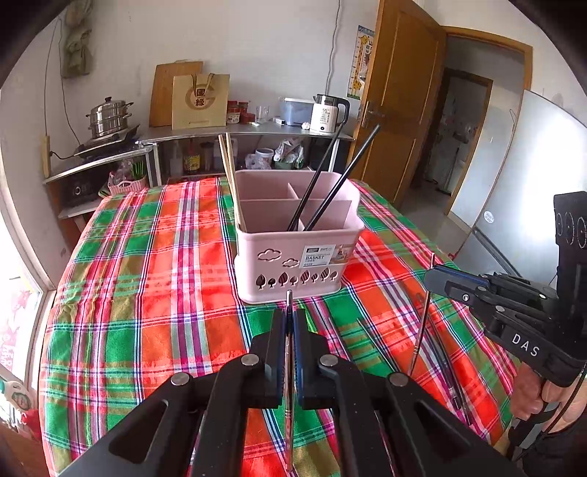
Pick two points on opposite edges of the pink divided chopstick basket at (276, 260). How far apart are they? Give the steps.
Physical size ≈ 16.9 cm
Opposite edges: (298, 297), (299, 171)
Size in the image = sqrt((299 - 298)^2 + (297 - 171)^2) = 126 px
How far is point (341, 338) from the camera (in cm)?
26.1
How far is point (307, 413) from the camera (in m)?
0.189
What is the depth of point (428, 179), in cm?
300.5
